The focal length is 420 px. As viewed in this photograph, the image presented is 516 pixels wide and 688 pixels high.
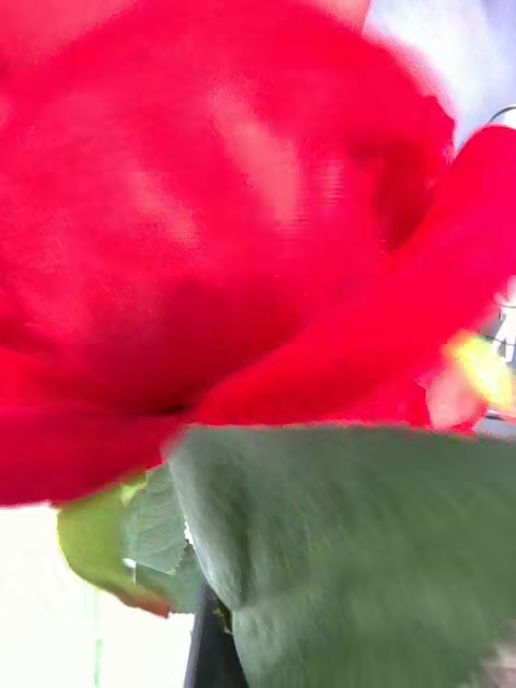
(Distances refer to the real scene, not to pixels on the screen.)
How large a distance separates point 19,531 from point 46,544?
0.59 inches

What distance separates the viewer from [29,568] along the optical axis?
0.188m

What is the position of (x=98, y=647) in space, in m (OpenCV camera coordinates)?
(-0.078, 0.153, 0.212)

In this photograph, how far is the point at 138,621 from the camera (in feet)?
0.739

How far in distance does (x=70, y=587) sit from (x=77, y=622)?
0.065 feet

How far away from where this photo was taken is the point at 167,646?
0.773 ft

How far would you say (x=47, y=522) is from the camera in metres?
0.191

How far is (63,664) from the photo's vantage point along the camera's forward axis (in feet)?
0.659

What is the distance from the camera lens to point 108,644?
21.5cm

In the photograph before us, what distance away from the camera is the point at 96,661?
0.211 metres

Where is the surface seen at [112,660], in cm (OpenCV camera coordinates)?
(-7.3, 16.4, 21.7)

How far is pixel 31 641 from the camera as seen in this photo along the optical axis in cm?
19.0

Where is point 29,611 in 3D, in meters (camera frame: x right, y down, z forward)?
(-0.101, 0.120, 0.189)

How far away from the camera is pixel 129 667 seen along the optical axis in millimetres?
223
